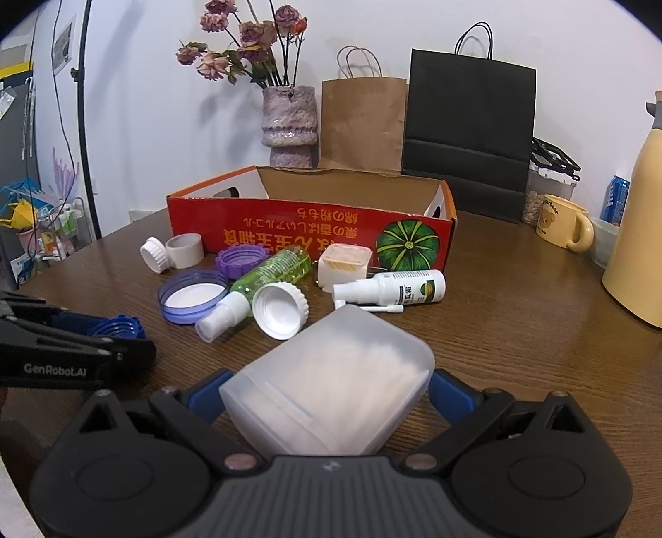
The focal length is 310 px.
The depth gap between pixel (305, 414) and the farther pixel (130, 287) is 0.186 meters.
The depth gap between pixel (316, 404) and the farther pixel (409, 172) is 0.471 meters.
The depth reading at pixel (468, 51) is 0.471 meters.
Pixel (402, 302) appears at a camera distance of 0.256 meters.
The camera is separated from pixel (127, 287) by 0.287 meters.
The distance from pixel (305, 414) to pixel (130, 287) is 0.288 meters.
